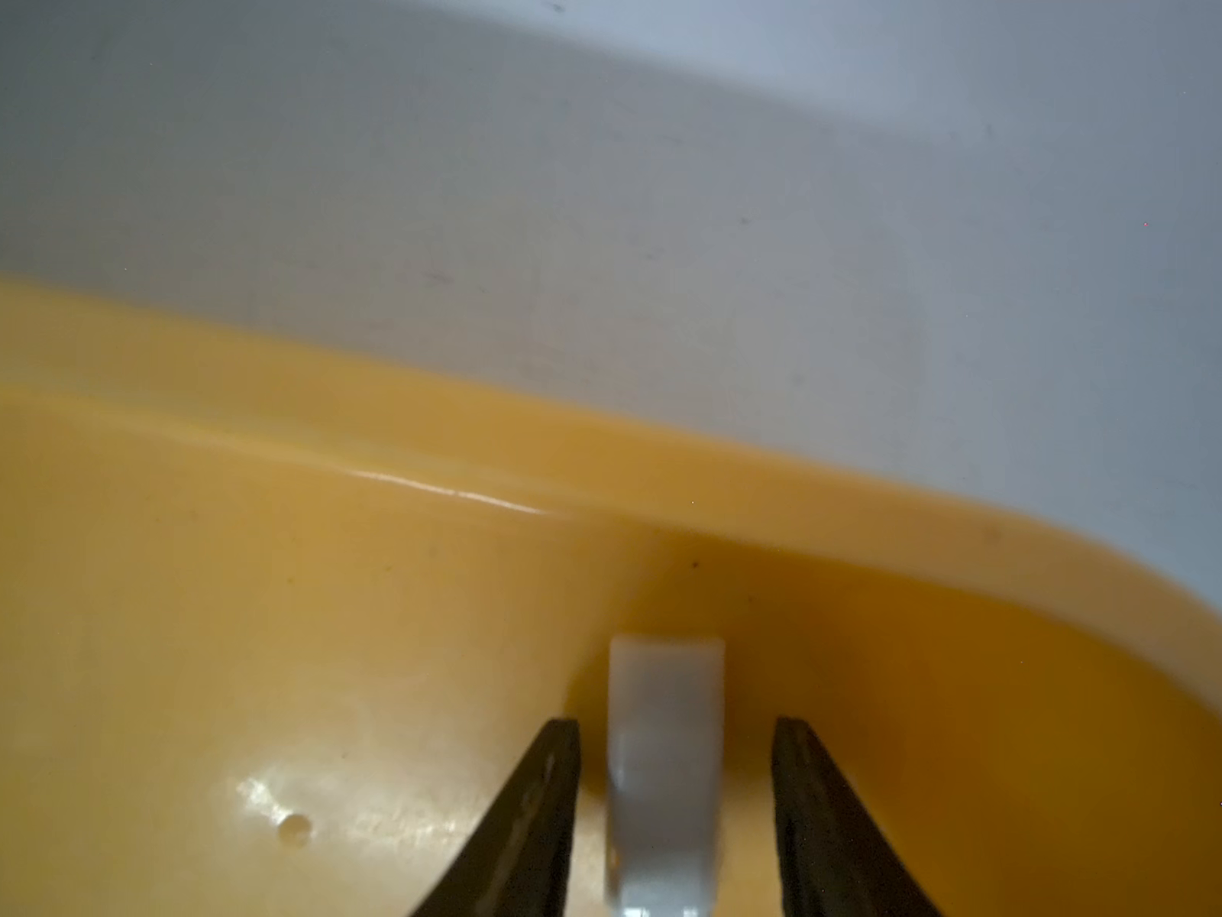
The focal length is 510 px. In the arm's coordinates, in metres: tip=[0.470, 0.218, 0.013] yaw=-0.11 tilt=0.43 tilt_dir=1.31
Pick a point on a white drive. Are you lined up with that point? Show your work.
White drive: at (664, 793)
Going straight down, the gripper lands at: (664, 750)
Offset right in the picture ≈ -0.001 m
Offset up in the picture ≈ -0.003 m
Picture right, in the arm's axes = (cos(yaw), sin(yaw)) = (cos(-0.11), sin(-0.11)) = (0.994, -0.110)
Picture up, in the arm's axes = (-sin(yaw), cos(yaw)) = (0.110, 0.994)
Move = offset right × picture right + offset up × picture up = -0.001 × (0.994, -0.110) + (-0.003) × (0.110, 0.994) = (-0.001, -0.003) m
New position = tip + move = (0.470, 0.218) + (-0.001, -0.003) = (0.469, 0.215) m
Length of the move = √((-0.001)² + (-0.003)²) = 0.003 m
Lined up (within 0.02 m)? 0.003 < 0.02, so yes
